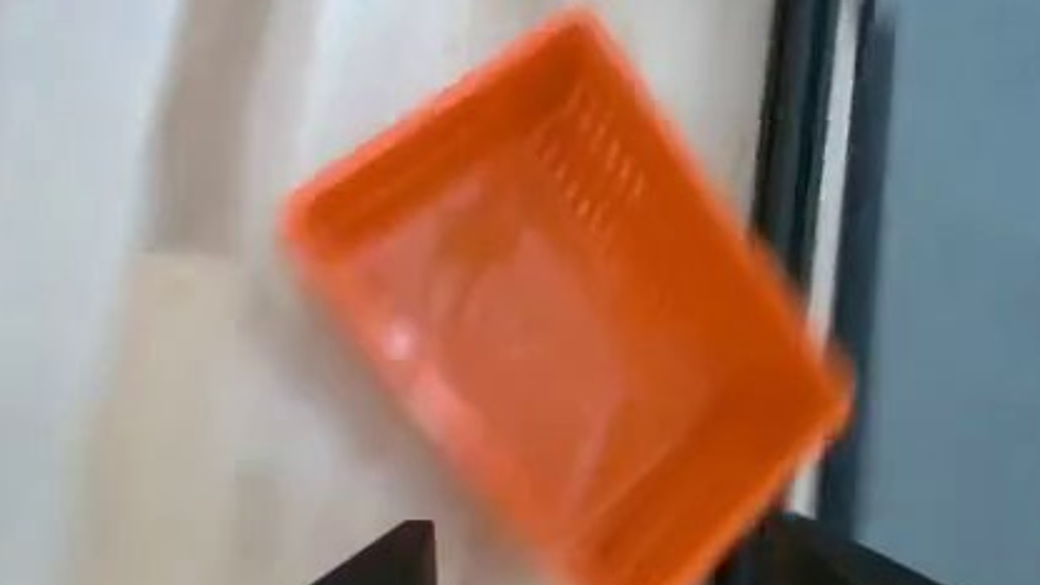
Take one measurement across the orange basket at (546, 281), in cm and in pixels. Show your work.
Real size ~ 16.5 cm
Opposite edges: (423, 108), (734, 538)
Size in the image = sqrt((734 - 423)**2 + (538 - 108)**2) = 531 px
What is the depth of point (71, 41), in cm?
26.7
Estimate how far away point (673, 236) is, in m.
0.283
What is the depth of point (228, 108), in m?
0.285
